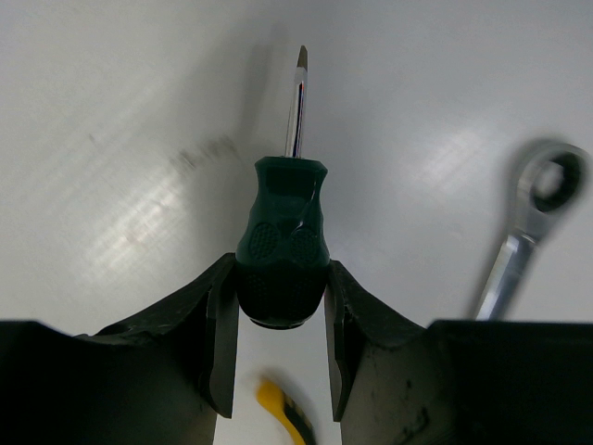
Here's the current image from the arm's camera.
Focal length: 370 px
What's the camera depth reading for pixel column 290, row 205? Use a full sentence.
The estimated depth of pixel column 290, row 205 from the camera is 12.2 cm.

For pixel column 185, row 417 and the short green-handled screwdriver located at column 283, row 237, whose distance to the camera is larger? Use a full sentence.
Between the short green-handled screwdriver located at column 283, row 237 and pixel column 185, row 417, the one that lies farther from the camera is the short green-handled screwdriver located at column 283, row 237.

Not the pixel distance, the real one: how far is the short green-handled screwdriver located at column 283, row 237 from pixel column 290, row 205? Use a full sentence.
The distance of the short green-handled screwdriver located at column 283, row 237 from pixel column 290, row 205 is about 1.1 cm.

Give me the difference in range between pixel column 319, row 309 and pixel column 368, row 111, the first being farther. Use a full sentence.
How much farther pixel column 319, row 309 is than pixel column 368, row 111 from the camera: 2.7 cm.

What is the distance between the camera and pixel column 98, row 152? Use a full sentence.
The camera is separated from pixel column 98, row 152 by 14.0 cm.

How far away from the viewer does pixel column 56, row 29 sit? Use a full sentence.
Seen from the camera, pixel column 56, row 29 lies at a depth of 12.6 cm.

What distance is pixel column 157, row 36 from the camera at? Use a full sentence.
Seen from the camera, pixel column 157, row 36 lies at a depth of 13.1 cm.

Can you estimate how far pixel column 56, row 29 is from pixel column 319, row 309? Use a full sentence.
The Euclidean distance from pixel column 319, row 309 to pixel column 56, row 29 measures 15.4 cm.

